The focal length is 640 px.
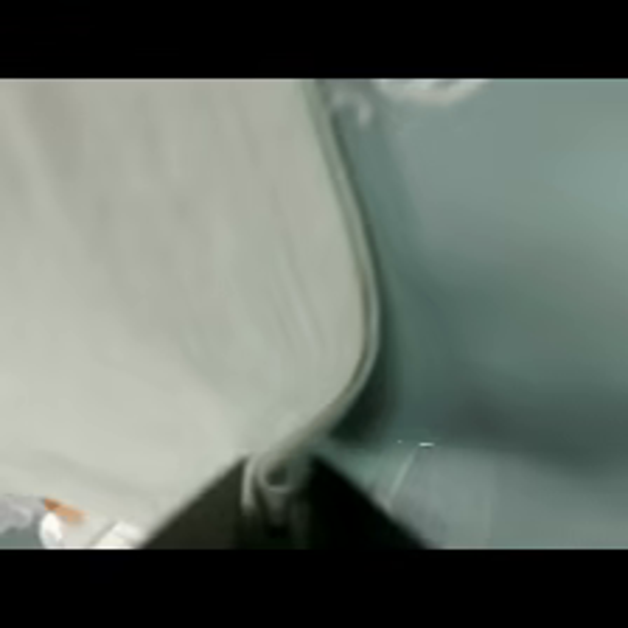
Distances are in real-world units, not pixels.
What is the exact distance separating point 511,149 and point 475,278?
0.031 m

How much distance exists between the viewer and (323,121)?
144 mm

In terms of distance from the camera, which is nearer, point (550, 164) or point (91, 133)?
point (550, 164)

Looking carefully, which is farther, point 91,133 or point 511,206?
point 91,133

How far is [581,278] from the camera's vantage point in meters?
0.125

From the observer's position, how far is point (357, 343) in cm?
17.2

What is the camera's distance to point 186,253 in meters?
0.192

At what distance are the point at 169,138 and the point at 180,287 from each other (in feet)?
0.157

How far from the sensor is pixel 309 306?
0.175 m

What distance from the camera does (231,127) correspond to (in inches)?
6.22

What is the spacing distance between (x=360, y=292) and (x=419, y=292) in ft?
0.052

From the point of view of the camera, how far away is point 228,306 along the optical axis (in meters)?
0.195

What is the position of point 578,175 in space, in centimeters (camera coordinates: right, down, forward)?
(5.5, -3.1, 11.6)

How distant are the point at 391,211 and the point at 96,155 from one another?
9.4cm

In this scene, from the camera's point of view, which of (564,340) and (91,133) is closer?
(564,340)

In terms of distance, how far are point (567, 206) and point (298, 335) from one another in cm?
8.3

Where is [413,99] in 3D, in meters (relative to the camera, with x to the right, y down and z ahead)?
(0.027, -0.049, 0.125)

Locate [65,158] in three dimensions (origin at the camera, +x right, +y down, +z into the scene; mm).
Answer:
(-64, -59, 199)

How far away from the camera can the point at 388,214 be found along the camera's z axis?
147 mm

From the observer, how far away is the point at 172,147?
6.78 inches

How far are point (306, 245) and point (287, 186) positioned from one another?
1.6 cm
